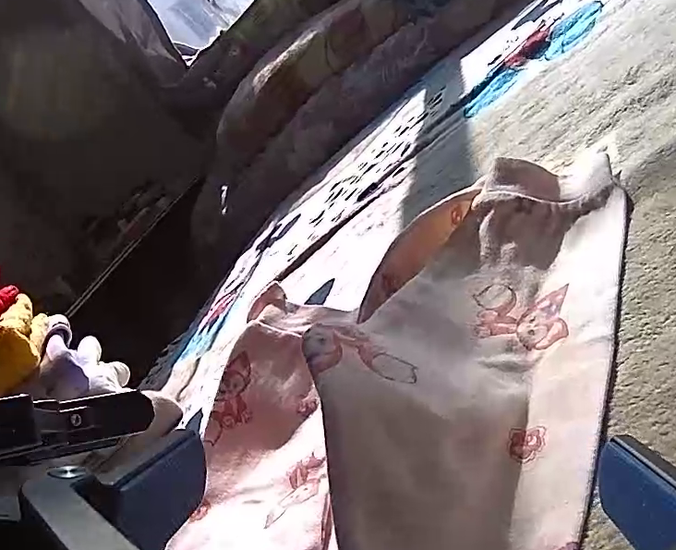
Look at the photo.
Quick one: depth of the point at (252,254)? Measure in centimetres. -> 122.8 cm from the camera.
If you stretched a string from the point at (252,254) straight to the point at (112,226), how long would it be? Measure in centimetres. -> The distance is about 119.9 cm.
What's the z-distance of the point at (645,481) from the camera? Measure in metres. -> About 0.110 m.
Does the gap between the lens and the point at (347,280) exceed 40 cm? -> yes
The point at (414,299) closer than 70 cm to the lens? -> yes
